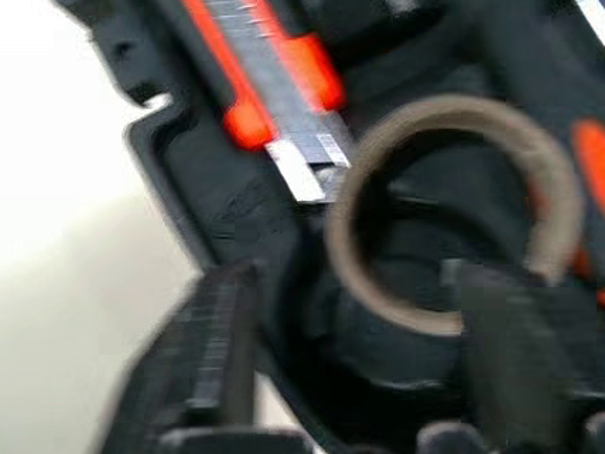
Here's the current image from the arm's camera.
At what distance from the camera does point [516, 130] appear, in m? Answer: About 0.135 metres
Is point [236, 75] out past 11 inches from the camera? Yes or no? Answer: No
